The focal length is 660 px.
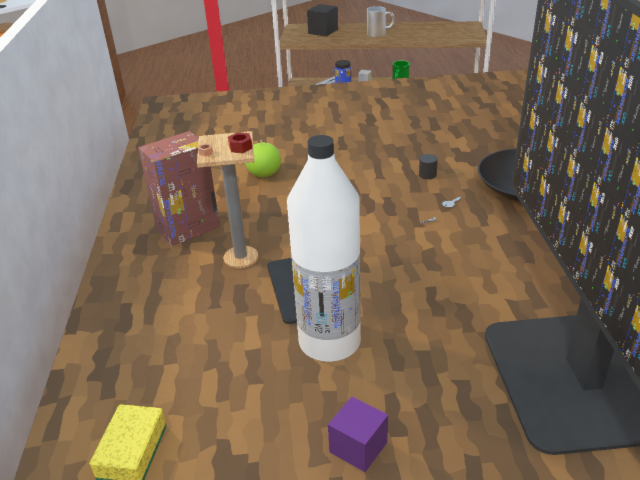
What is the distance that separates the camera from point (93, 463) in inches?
29.23

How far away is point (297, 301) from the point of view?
0.871 metres

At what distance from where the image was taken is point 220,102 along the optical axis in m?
1.631

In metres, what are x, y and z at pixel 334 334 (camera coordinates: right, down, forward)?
(0.019, 0.125, 0.872)

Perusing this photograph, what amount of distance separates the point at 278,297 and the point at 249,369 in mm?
143

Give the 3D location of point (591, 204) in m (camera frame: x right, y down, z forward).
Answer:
(0.304, -0.040, 0.741)

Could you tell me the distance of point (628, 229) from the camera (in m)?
0.665

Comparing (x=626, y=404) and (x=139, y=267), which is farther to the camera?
(x=139, y=267)

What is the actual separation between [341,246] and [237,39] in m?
3.565

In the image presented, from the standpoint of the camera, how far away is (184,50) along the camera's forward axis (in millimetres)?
3967

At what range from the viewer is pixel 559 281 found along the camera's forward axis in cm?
101.8

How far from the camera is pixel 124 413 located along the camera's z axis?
0.798 meters

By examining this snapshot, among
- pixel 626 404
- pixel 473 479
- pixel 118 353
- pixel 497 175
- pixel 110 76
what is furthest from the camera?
pixel 110 76

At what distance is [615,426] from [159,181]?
0.741 m

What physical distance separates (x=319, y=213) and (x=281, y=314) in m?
0.257

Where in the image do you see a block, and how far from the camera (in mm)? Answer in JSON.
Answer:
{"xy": [358, 433], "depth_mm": 740}

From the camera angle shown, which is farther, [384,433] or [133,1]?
[133,1]

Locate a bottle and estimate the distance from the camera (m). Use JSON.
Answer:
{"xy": [325, 255], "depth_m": 0.796}

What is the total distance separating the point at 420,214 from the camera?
1.186 m
